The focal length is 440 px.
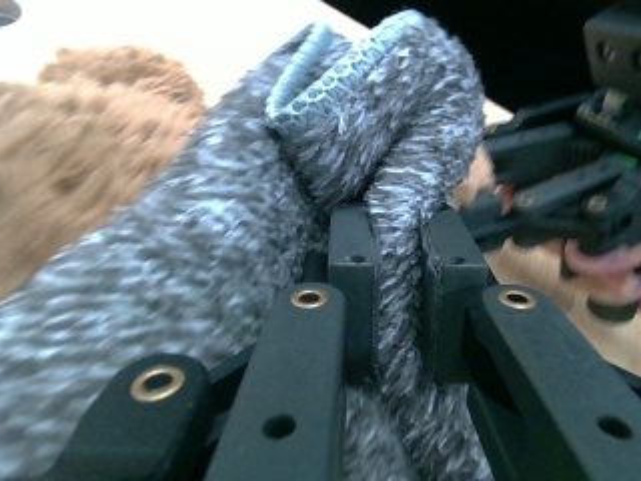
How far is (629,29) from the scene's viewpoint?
141 mm

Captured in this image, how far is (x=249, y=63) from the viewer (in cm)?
33.5

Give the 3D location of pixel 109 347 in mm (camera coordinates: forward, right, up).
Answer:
(74, -34, -17)

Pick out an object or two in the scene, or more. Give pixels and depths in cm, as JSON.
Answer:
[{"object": "grey knitted garment", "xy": [239, 263], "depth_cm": 9.0}]

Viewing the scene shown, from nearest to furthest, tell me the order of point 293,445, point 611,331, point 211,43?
1. point 293,445
2. point 611,331
3. point 211,43

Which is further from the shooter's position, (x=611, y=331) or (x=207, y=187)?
(x=611, y=331)

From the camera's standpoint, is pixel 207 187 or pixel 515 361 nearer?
pixel 515 361

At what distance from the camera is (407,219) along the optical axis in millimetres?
98

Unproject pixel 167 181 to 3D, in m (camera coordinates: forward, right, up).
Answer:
(0.097, -0.033, 0.013)

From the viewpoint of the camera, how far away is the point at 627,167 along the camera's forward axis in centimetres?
14.2

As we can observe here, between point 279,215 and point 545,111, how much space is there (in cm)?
16.0

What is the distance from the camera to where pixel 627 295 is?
18.9 centimetres

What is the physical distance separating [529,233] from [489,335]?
9.4 cm

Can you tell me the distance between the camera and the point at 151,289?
0.265 ft

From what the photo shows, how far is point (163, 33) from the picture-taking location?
0.334 meters

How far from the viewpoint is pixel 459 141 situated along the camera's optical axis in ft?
0.366

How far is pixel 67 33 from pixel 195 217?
295mm

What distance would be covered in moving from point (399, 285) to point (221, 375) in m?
0.042
